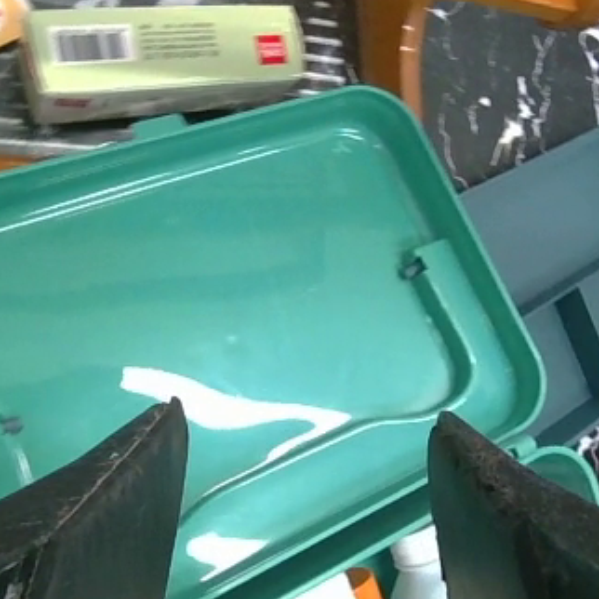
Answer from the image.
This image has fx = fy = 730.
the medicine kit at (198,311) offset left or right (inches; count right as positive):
-1.7
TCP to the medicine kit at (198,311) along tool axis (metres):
0.104
